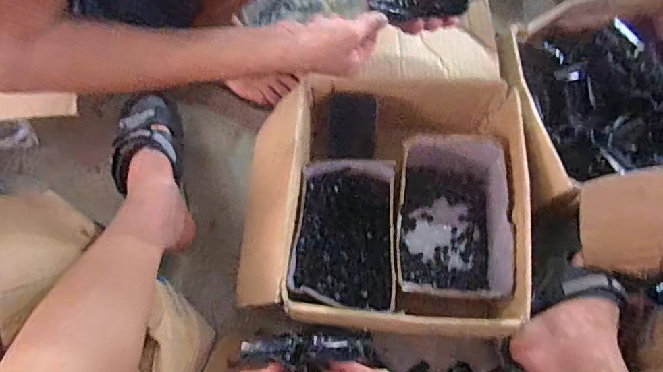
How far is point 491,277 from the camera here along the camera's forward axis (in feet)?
2.073

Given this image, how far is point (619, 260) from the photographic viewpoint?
563mm

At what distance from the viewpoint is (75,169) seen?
76.1cm

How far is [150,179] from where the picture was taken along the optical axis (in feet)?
2.065

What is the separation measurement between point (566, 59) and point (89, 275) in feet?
2.336

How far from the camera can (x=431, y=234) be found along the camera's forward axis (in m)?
0.681

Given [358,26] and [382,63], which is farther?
[382,63]

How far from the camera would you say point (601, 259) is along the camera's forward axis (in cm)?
56.5

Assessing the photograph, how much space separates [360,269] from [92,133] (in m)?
0.504

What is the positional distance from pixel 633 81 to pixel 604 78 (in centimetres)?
3.7

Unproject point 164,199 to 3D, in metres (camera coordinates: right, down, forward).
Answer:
(-0.233, 0.018, 0.637)

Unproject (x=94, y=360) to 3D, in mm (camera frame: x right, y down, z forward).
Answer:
(-239, 175, 459)

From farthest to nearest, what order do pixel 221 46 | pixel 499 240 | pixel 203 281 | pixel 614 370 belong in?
pixel 203 281 > pixel 499 240 > pixel 614 370 > pixel 221 46

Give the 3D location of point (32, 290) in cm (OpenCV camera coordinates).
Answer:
(-33.7, 11.8, 51.4)

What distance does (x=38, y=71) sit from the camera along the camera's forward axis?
0.406m

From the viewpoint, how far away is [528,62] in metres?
0.710

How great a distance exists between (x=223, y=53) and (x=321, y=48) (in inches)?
3.88

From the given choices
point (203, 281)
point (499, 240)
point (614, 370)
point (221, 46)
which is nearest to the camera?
point (221, 46)

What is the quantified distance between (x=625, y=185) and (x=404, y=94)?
289mm

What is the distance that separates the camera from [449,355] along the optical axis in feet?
2.056

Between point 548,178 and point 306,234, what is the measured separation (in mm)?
324

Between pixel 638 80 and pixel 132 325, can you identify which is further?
pixel 638 80

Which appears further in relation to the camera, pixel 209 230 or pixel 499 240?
pixel 209 230
